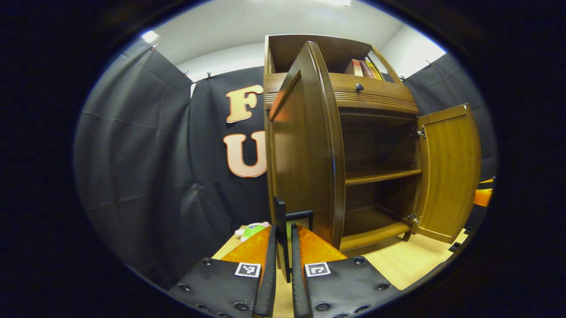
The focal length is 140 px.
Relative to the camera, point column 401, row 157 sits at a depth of 47.1 cm.
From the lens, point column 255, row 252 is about 8.0 cm away.
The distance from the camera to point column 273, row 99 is 36.9 cm.
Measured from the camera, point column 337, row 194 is 12.4 cm away.
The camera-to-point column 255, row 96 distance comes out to 88.3 cm.
